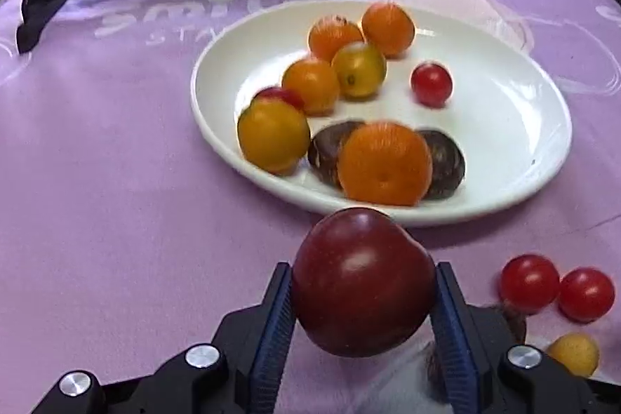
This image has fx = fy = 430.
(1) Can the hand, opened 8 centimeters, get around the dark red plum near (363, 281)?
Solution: Yes.
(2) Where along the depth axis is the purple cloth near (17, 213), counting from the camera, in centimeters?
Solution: Roughly 19.8 centimeters.
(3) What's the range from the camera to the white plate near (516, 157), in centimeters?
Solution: Depth: 26.8 centimeters.
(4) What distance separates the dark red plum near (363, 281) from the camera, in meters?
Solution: Around 0.098 meters.
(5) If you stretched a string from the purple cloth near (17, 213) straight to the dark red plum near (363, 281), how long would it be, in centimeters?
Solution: ~22.9 centimeters
